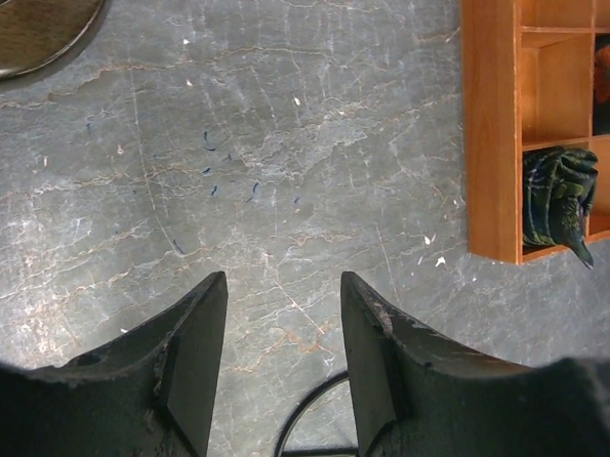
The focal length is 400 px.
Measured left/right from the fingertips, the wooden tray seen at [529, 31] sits 7 inches to the right.
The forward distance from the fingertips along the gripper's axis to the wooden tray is 8 inches.
